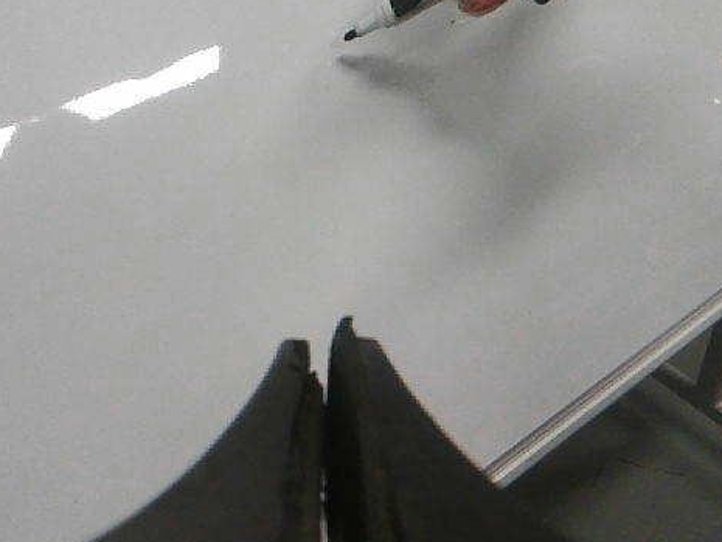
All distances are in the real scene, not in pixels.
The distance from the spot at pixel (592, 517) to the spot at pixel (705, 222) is 882 mm.
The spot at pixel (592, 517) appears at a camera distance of 1289 mm.
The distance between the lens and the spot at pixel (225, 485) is 79 mm.
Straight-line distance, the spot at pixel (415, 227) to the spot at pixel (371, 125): 63 mm.
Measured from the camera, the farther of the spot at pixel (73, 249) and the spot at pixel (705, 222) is the spot at pixel (705, 222).
